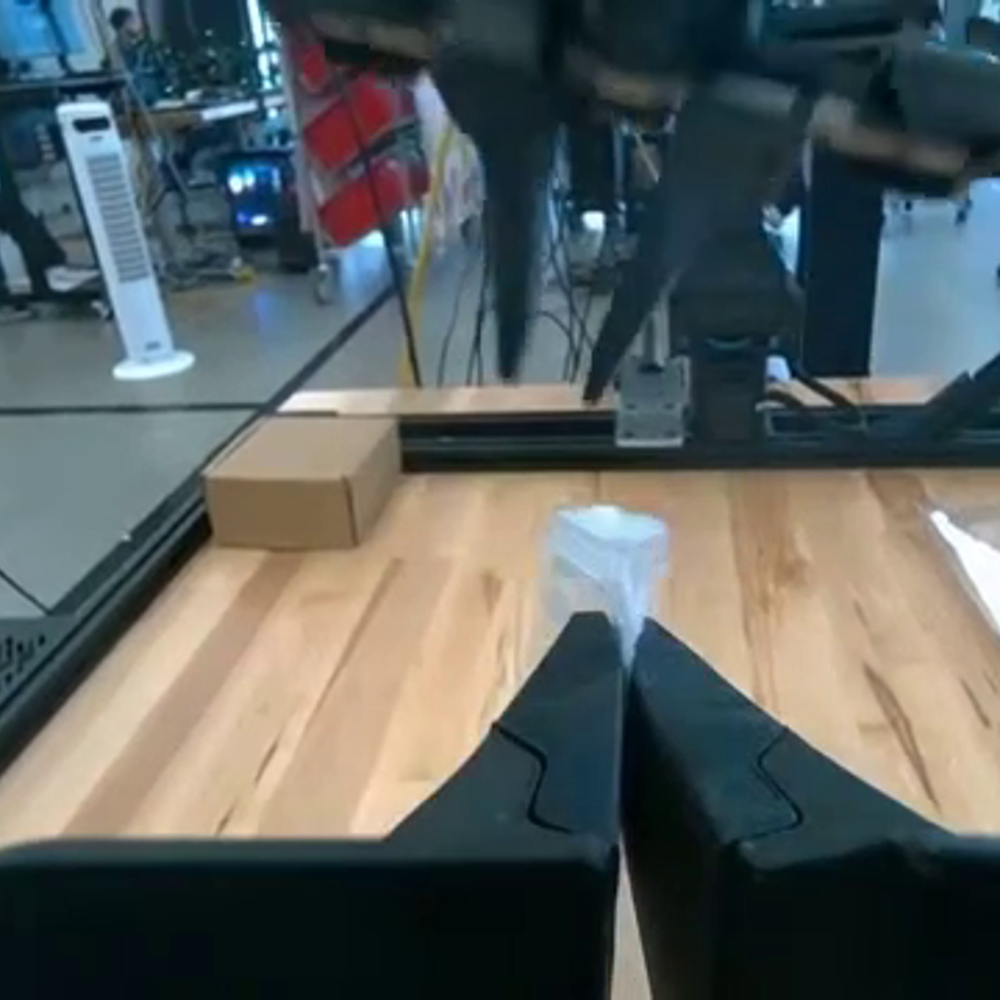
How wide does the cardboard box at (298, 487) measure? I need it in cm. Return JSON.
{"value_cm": 12.7}

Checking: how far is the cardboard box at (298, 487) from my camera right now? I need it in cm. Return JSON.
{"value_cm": 58.7}

